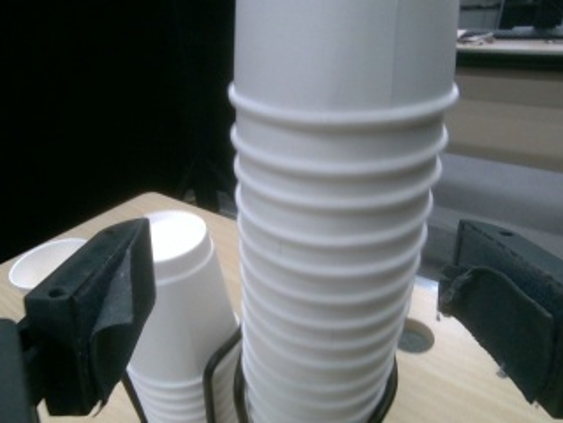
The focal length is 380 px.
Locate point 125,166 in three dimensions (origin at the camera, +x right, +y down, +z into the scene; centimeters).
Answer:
(-48.7, -14.0, 117.2)

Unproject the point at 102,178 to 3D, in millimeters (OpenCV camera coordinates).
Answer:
(-535, -98, 1120)

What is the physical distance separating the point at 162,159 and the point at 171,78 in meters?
0.266

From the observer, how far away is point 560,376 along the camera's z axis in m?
0.066

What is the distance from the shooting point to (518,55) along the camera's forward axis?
4.394 feet

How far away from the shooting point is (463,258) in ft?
0.300

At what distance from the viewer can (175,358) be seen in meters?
0.243

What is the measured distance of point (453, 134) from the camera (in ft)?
5.276

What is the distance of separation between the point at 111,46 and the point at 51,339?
46.64 inches

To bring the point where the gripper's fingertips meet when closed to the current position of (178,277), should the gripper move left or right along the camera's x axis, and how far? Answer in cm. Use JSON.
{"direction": "left", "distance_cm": 6.4}

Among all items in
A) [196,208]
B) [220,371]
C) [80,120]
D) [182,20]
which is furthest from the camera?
[182,20]

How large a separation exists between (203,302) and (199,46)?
118.1cm

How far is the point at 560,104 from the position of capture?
4.449ft

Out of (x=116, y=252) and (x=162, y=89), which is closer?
(x=116, y=252)

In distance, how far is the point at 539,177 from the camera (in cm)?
213.8

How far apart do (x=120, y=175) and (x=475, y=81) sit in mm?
1327

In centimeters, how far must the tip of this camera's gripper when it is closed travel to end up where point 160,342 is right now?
16.7

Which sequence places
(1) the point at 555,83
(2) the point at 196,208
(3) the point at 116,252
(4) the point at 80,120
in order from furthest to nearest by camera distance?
1. (1) the point at 555,83
2. (4) the point at 80,120
3. (2) the point at 196,208
4. (3) the point at 116,252

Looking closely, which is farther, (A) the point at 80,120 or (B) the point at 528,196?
(B) the point at 528,196

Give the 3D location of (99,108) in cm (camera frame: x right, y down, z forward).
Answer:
(-51.9, -29.4, 106.4)

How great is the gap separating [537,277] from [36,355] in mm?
88

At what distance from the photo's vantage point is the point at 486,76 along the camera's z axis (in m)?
1.444

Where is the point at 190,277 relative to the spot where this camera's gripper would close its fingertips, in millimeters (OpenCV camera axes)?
(-58, 33, 112)

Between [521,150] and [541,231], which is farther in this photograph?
[541,231]

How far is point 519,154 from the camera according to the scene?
1499 mm

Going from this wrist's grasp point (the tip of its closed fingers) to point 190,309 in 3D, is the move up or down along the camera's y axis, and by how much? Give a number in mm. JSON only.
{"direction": "down", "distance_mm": 53}

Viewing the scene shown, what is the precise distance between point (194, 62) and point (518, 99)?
1.163 metres
